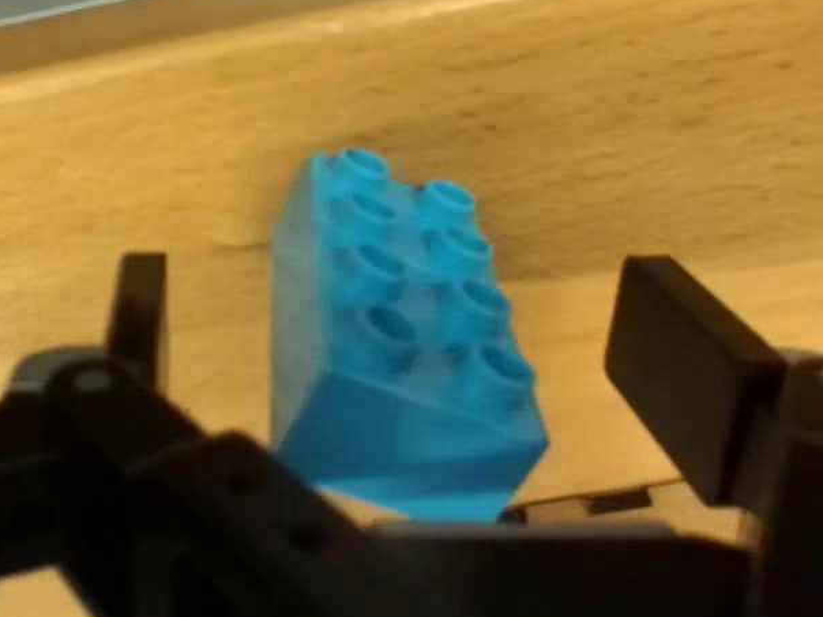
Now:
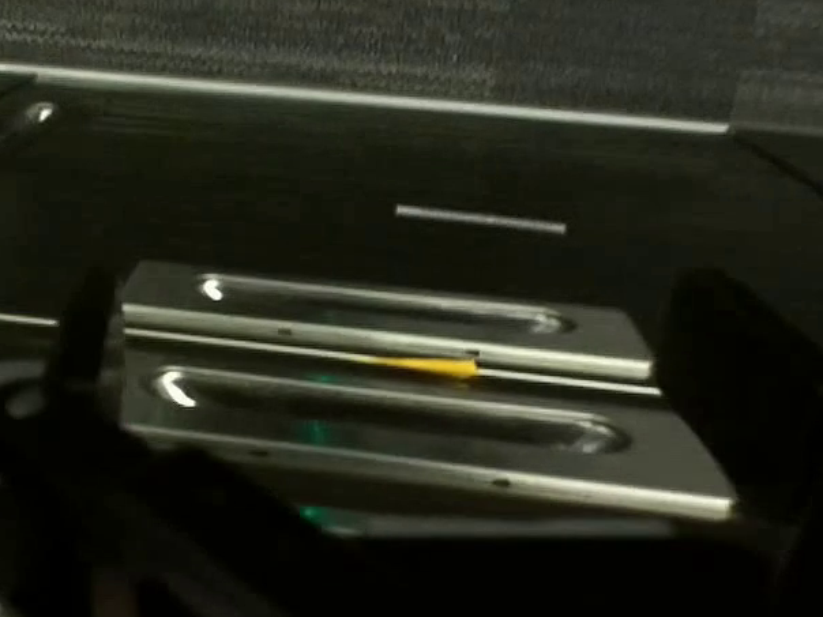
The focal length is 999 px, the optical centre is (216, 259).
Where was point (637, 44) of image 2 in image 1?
out of view
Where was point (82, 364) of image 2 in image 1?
on the gripper
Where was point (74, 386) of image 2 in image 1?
on the gripper
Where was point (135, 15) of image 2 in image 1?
out of view
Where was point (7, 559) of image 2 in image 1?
on the gripper
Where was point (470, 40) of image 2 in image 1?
out of view
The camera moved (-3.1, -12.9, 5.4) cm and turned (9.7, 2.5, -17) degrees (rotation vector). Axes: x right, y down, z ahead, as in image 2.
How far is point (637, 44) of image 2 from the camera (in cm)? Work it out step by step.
Same point in image 1: out of view, so can't triangulate
Depth by eye ≈ 79.4 cm
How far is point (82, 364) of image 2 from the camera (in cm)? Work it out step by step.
Same point in image 1: it moves with the camera, so can't triangulate
Depth by eye ≈ 12.6 cm
